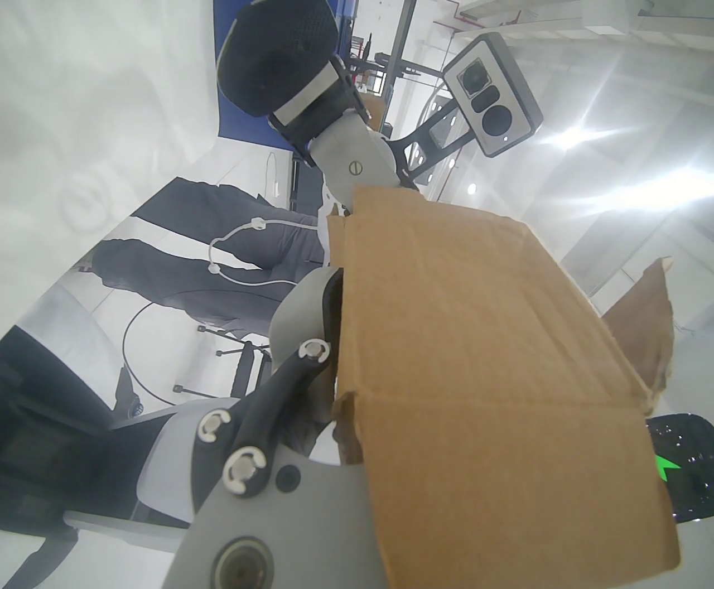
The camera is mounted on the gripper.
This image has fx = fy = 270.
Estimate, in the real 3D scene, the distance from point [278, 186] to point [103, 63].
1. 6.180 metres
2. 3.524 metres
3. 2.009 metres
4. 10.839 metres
2. 3.524 metres

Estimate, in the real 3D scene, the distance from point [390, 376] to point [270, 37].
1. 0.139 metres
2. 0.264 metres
1. 0.139 metres

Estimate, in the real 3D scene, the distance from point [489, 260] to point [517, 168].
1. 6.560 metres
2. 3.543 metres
1. 6.560 metres

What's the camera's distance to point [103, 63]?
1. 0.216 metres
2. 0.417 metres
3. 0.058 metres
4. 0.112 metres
1. 0.216 metres

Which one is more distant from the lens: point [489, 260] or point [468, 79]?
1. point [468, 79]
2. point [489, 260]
1. point [468, 79]

